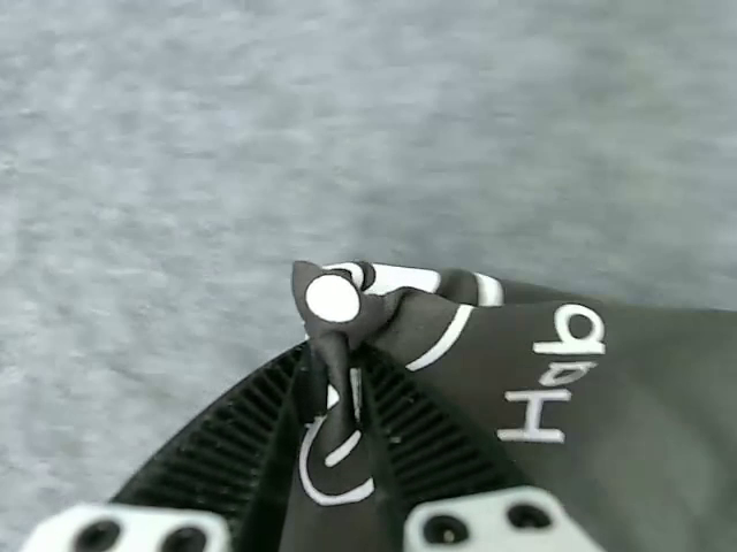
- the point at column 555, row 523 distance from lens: 7.5 centimeters
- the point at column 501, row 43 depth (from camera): 14.3 centimeters
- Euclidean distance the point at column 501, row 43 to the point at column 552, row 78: 1.8 centimeters
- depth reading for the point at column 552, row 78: 14.7 centimeters
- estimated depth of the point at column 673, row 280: 16.8 centimeters
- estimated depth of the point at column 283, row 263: 15.6 centimeters
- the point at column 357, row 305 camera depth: 12.1 centimeters
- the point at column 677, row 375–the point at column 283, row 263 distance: 10.9 centimeters
